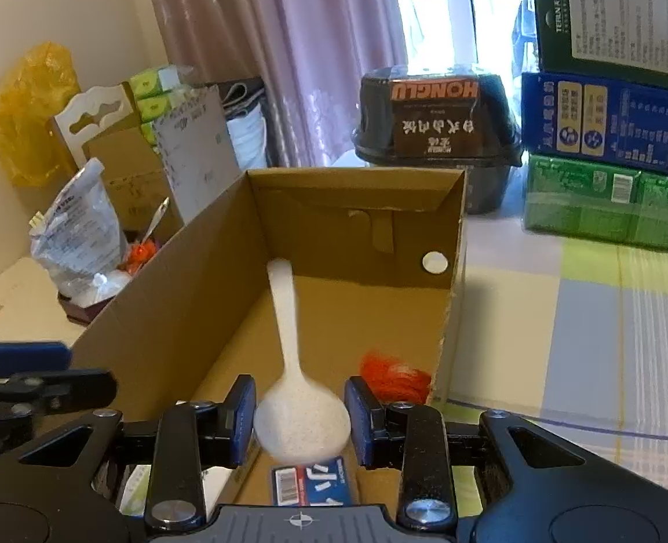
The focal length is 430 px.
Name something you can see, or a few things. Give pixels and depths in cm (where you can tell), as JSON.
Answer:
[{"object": "white plastic spoon", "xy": [296, 392]}, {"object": "desk", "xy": [591, 345], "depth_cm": 33.6}]

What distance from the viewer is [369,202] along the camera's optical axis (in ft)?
1.268

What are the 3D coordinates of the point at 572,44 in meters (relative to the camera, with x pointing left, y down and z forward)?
(-0.242, -0.225, 0.340)

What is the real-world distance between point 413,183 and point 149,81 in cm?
120.2

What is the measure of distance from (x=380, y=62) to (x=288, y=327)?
1.302 m

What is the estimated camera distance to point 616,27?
30.6 cm

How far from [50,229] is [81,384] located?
953 millimetres

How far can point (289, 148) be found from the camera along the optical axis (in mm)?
1663

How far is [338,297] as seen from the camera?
0.438m

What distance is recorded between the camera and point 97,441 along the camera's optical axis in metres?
0.071

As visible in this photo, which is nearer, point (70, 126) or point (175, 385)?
point (175, 385)

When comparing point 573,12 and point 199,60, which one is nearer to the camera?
point 573,12

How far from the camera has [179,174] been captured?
1.099 meters

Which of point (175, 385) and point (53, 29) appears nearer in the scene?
point (175, 385)

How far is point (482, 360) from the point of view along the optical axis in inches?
13.80

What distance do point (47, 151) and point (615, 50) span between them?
1476 millimetres

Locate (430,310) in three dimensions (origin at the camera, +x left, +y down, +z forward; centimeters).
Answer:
(-9.1, 3.7, 40.2)

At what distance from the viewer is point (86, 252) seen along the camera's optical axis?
3.240ft
